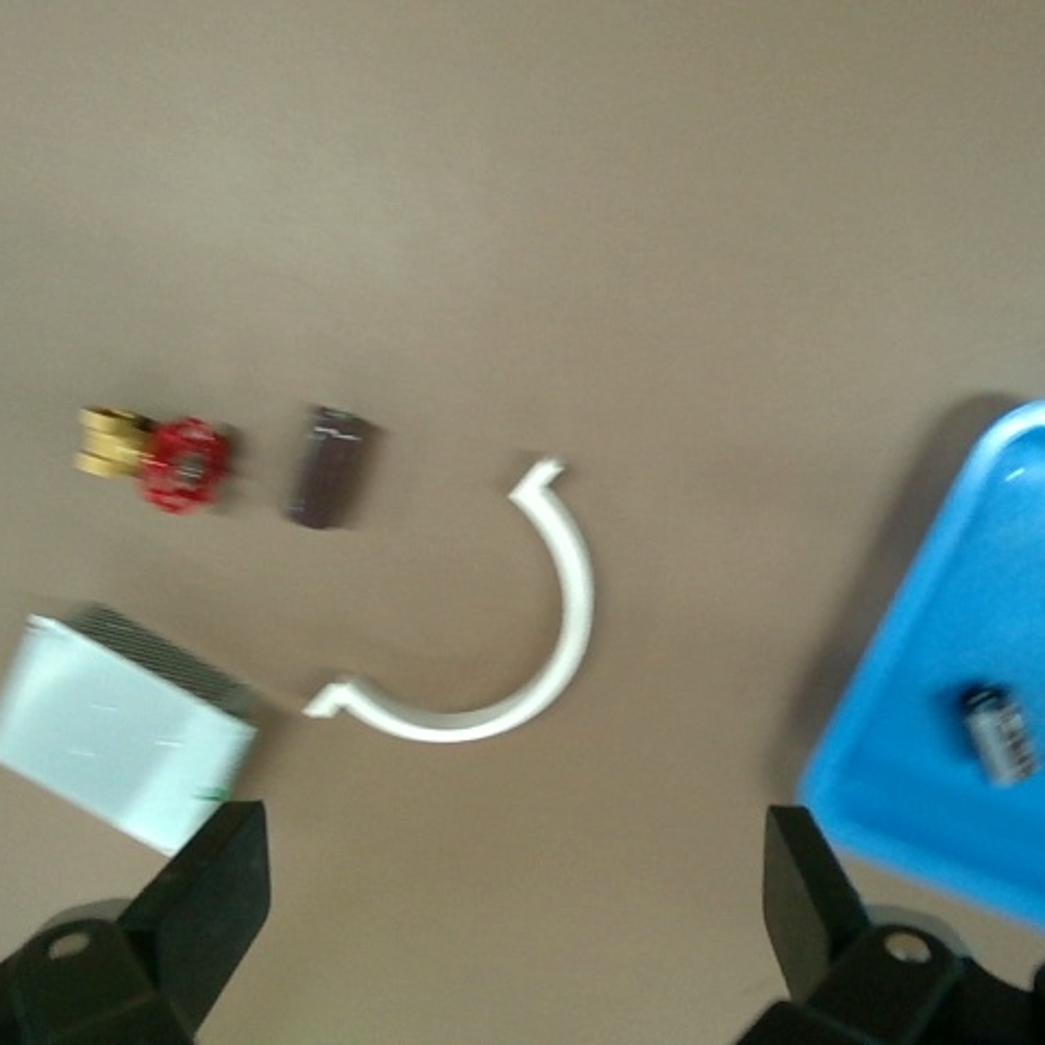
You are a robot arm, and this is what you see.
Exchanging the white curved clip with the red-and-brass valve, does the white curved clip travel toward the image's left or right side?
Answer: Left
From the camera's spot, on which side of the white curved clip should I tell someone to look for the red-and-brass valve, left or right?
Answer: Left
